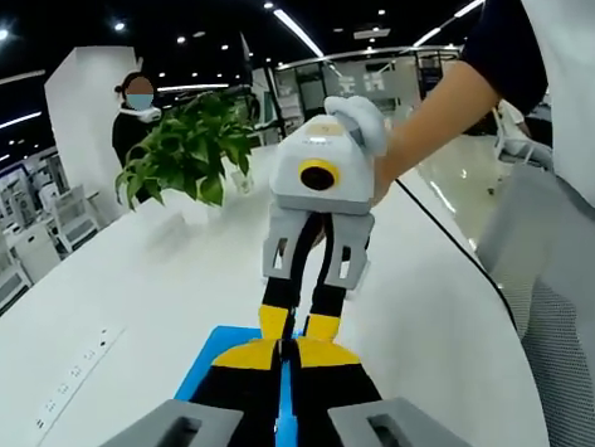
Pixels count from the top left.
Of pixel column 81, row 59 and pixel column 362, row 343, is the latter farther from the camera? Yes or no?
no
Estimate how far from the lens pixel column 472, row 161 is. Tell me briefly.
Measured from the camera, pixel column 472, row 161 is 324.1 centimeters away.
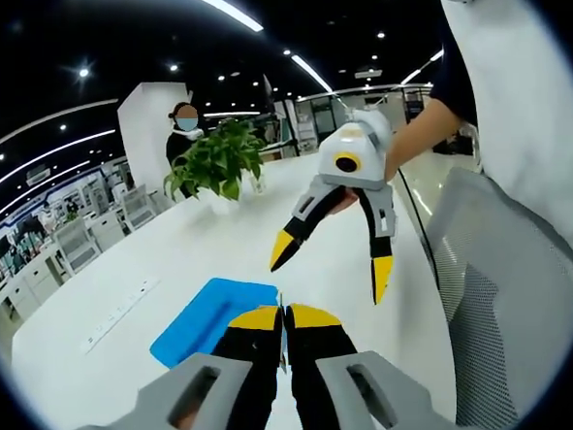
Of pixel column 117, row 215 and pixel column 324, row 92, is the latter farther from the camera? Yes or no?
yes
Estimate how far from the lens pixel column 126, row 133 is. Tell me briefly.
Measured from the camera, pixel column 126, row 133 is 263.7 centimeters away.
